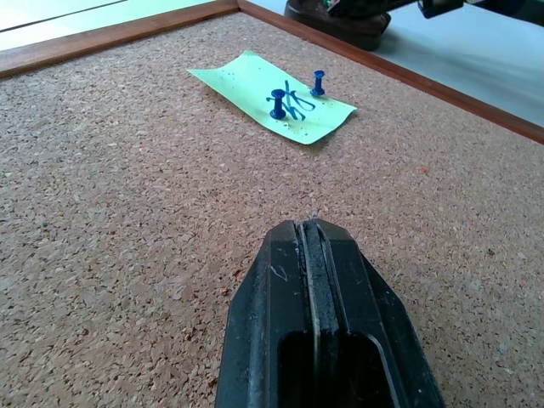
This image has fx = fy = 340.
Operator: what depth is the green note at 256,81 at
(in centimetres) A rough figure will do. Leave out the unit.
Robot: 18
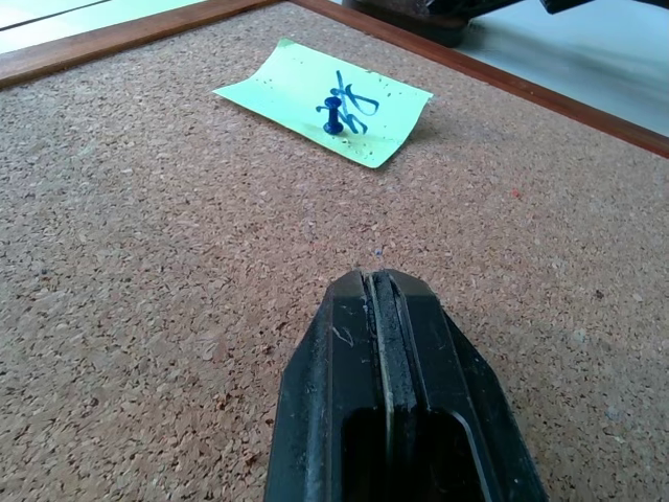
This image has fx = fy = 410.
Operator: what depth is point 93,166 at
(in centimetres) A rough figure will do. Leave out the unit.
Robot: 13
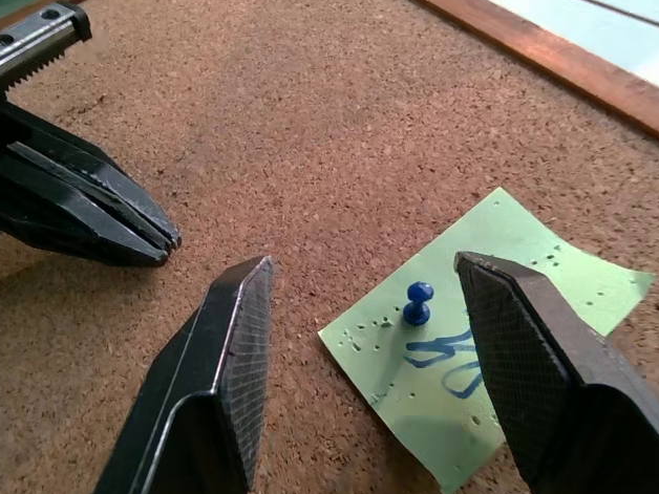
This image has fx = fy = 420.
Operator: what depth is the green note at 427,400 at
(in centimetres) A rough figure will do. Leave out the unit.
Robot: 10
